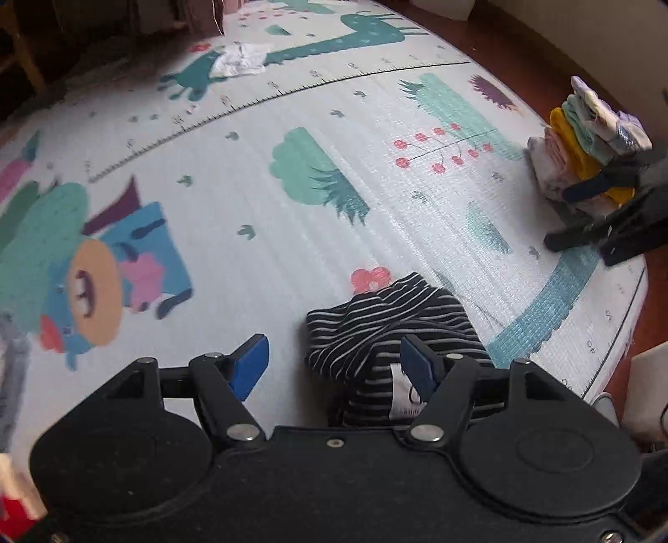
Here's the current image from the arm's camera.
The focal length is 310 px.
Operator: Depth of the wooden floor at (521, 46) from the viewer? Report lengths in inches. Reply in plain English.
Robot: The range from the camera to the wooden floor at (521, 46) is 35.7 inches.
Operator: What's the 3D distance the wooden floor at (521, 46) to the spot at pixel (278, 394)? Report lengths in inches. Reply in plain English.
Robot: Measured in 3D, the distance from the wooden floor at (521, 46) to the spot at pixel (278, 394) is 60.5 inches.
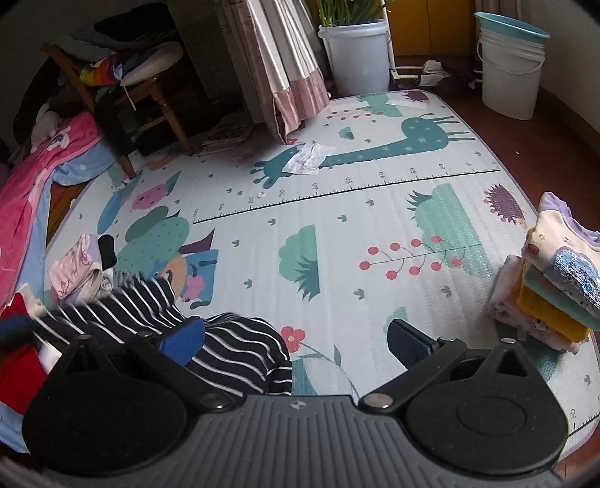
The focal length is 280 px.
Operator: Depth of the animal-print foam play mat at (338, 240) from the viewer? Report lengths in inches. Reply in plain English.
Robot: The range from the camera to the animal-print foam play mat at (338, 240) is 26.0 inches.
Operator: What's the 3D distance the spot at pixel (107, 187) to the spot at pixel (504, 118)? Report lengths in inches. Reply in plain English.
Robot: Measured in 3D, the distance from the spot at pixel (107, 187) to the spot at pixel (504, 118) is 71.6 inches.
